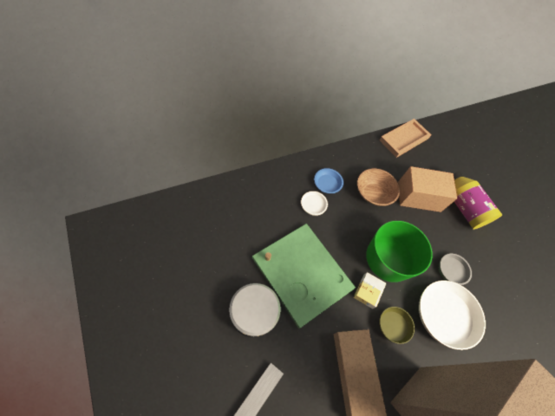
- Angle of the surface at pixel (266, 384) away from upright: 90°
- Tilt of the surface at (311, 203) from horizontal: 0°
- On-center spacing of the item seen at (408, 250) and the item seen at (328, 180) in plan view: 8.0 inches
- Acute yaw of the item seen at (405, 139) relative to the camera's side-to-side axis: 35°
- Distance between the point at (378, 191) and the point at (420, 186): 3.4 inches
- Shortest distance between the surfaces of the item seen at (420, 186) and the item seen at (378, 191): 0.5 inches
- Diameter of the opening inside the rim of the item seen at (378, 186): 3.4 inches
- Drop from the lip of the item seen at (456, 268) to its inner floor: 0.4 inches
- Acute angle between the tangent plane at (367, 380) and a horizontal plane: 0°
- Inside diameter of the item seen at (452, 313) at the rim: 4.5 inches
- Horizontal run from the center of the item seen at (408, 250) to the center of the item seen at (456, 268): 5.0 inches
